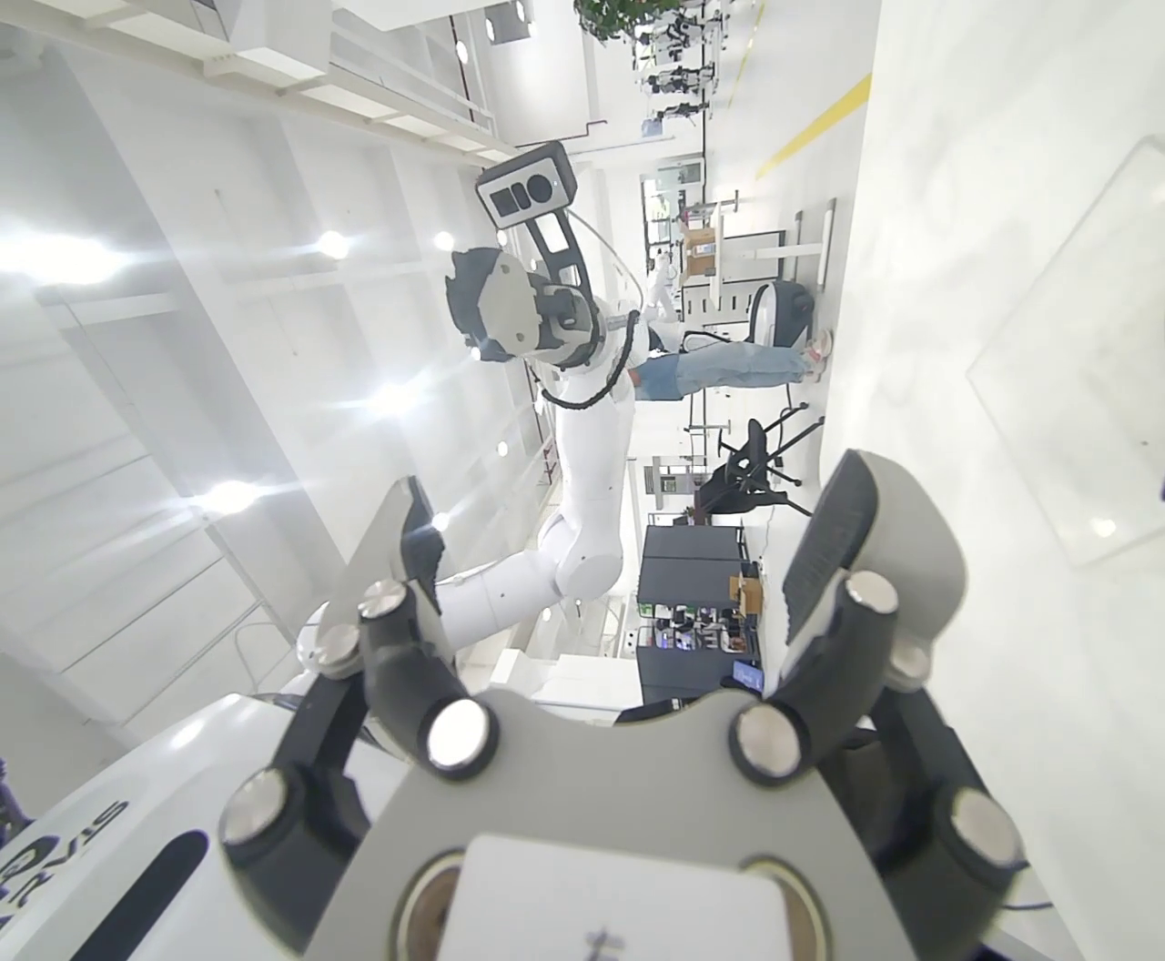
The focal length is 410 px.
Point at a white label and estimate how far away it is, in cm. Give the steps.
Location: (619, 900)
Endpoints: (453, 898), (785, 898)
Apparent span = 785 - 453 = 332 px
Real span ≈ 3.7 cm
Distance from the camera = focal length * real span / apparent span = 410 * 3.7 / 332 = 4.6 cm
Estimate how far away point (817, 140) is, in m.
2.565
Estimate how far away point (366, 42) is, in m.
4.313
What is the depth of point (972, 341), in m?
0.229
